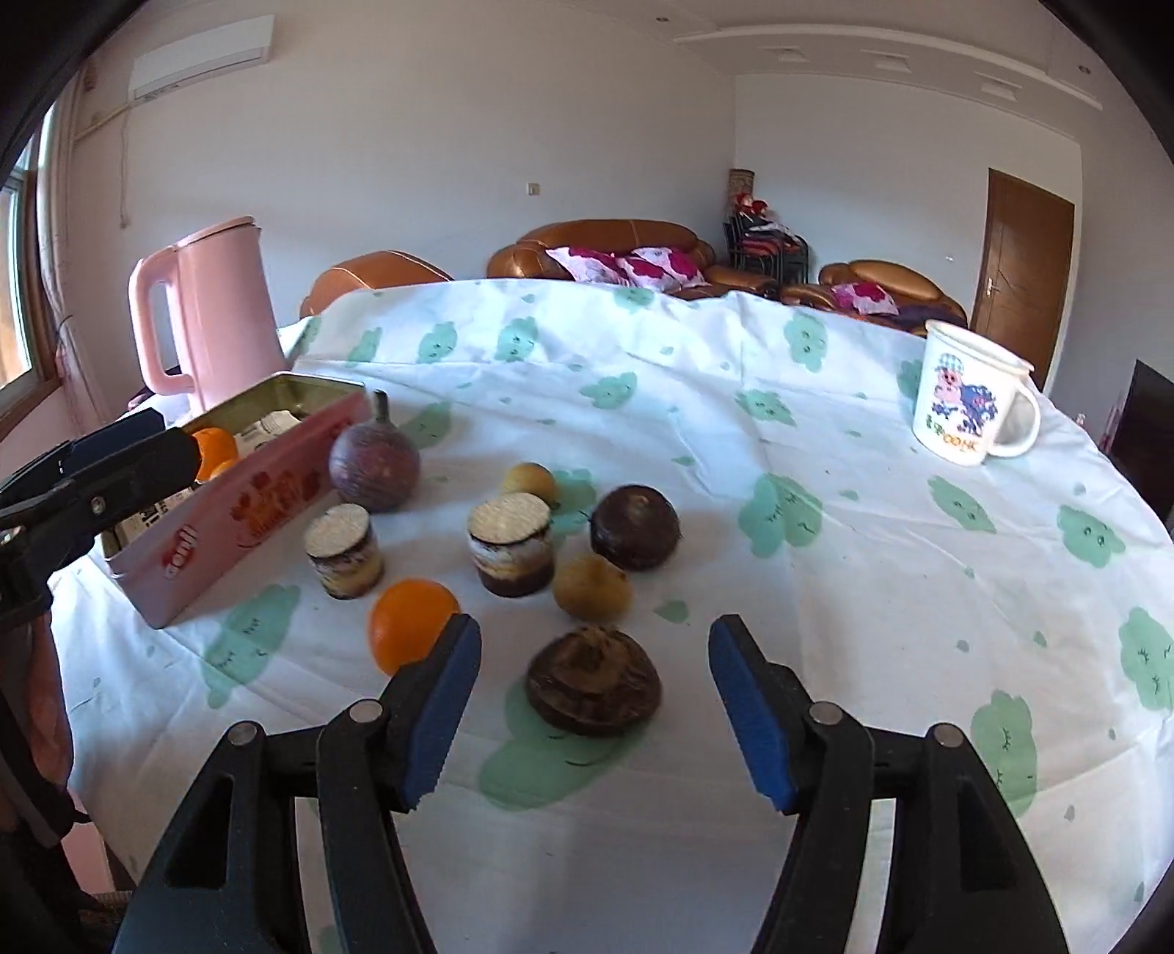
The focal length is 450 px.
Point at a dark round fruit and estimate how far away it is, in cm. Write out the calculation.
Pixel: (635, 525)
Opposite edges: (599, 503), (673, 553)
Size in the image = sqrt((673 - 599)**2 + (553 - 503)**2) = 89 px
Real size ~ 3.8 cm
Depth = focal length * real size / size in the image = 450 * 3.8 / 89 = 19.2 cm
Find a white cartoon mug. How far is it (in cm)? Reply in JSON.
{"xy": [969, 404], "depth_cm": 24.3}
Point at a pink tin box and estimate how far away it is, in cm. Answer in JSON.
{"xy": [243, 507], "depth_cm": 19.0}
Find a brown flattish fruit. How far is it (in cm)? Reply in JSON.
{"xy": [595, 679], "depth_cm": 12.6}
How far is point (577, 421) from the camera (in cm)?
30.7
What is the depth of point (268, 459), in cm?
19.9
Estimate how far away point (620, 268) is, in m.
2.443
